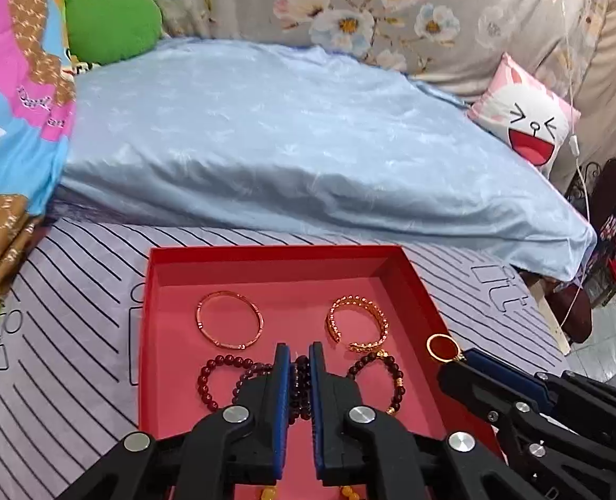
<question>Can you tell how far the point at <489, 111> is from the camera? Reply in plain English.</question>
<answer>About 94 cm.</answer>
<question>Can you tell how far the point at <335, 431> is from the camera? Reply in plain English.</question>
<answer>About 7 cm.</answer>
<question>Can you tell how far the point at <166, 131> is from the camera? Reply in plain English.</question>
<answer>About 41 cm.</answer>
